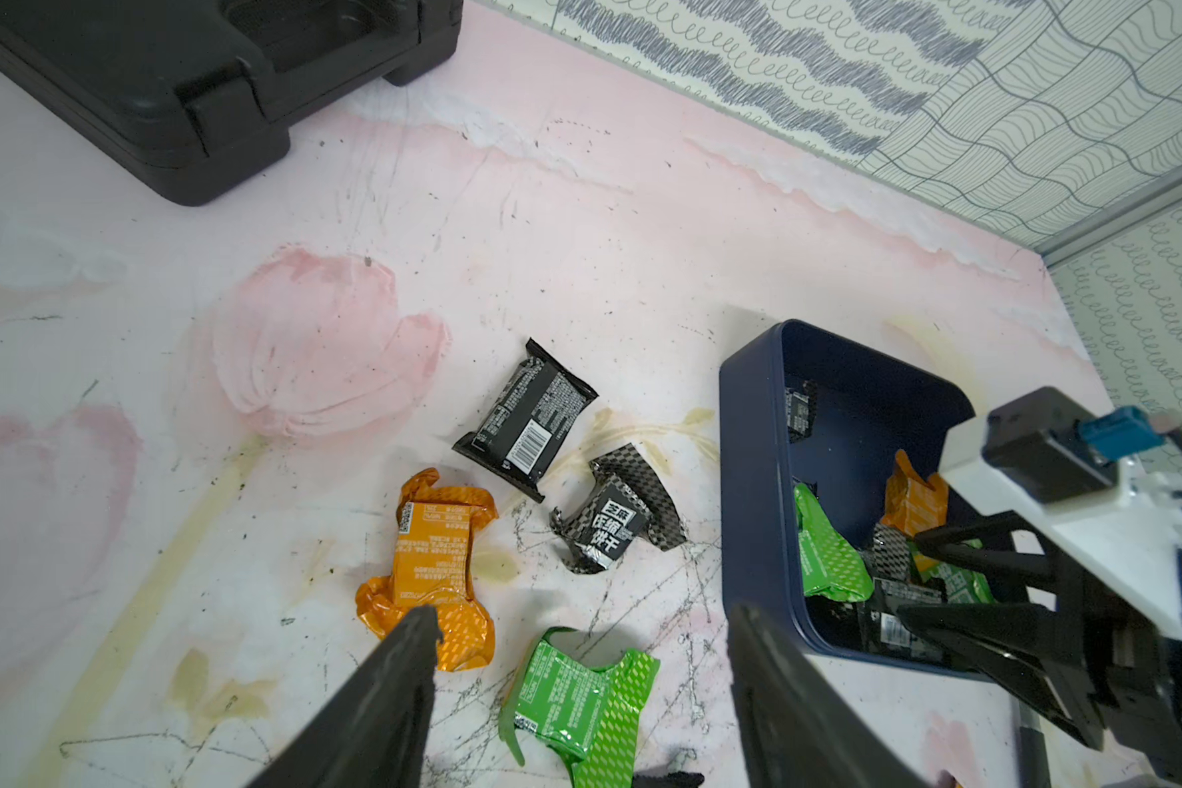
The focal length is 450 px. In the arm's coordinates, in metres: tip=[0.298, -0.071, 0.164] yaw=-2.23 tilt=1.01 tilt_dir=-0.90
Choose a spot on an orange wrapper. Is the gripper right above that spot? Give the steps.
Orange wrapper: at (438, 563)
Where the gripper would land: (483, 635)
Offset right in the picture ≈ -0.024 m
Offset up in the picture ≈ 0.027 m
Picture right, in the arm's axes = (cos(yaw), sin(yaw)) = (cos(-2.23), sin(-2.23)) = (-0.612, -0.790)
Picture up, in the arm's axes = (-sin(yaw), cos(yaw)) = (0.790, -0.612)
Move = offset right · picture right + offset up · picture up = -0.024 · (-0.612, -0.790) + 0.027 · (0.790, -0.612) = (0.036, 0.002) m
Target = tip + move = (0.298, -0.071) + (0.036, 0.002) = (0.334, -0.069) m
Length of the move = √(0.036² + 0.002²) = 0.036 m
Lined up (within 0.02 m)? 0.036 ≥ 0.02, so no
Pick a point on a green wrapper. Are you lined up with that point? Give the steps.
Green wrapper: at (577, 695)
Where the gripper would land: (483, 635)
Offset right in the picture ≈ 0.044 m
Offset up in the picture ≈ -0.023 m
Picture right, in the arm's axes = (cos(yaw), sin(yaw)) = (cos(-2.23), sin(-2.23)) = (-0.612, -0.790)
Picture up, in the arm's axes = (-sin(yaw), cos(yaw)) = (0.790, -0.612)
Move = offset right · picture right + offset up · picture up = 0.044 · (-0.612, -0.790) + (-0.023) · (0.790, -0.612) = (-0.045, -0.021) m
Target = tip + move = (0.298, -0.071) + (-0.045, -0.021) = (0.253, -0.092) m
Length of the move = √((-0.045)² + (-0.021)²) = 0.050 m
Lined up (within 0.02 m)? 0.050 ≥ 0.02, so no
